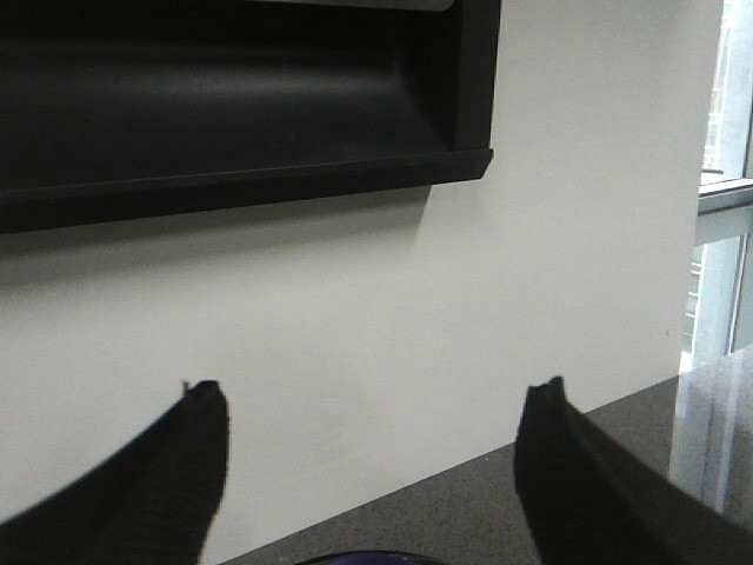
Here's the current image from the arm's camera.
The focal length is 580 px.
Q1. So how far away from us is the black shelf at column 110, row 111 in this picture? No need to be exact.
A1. 332mm.

